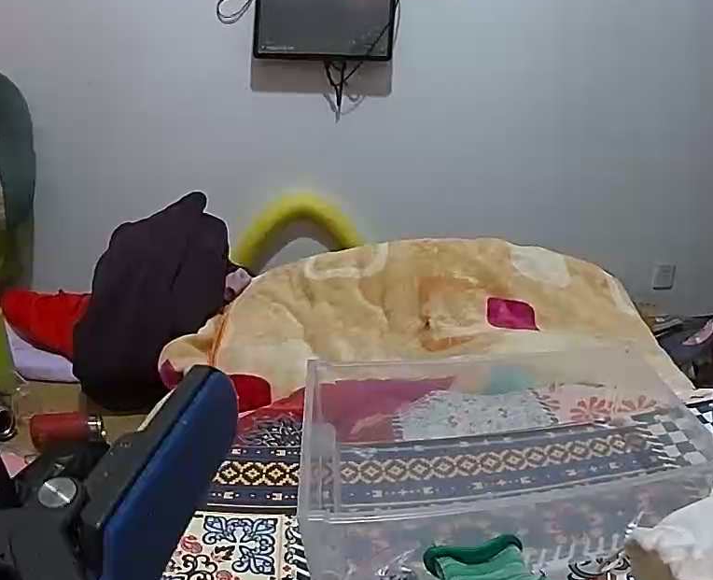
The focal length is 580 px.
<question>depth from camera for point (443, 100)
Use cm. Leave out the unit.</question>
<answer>162.6</answer>
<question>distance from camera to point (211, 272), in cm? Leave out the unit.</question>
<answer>102.6</answer>
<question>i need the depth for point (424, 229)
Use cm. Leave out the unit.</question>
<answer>176.9</answer>
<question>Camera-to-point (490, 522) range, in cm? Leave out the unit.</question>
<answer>29.0</answer>
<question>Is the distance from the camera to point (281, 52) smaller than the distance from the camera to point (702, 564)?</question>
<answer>nope</answer>
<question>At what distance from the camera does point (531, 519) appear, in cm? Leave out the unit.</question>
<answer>29.2</answer>
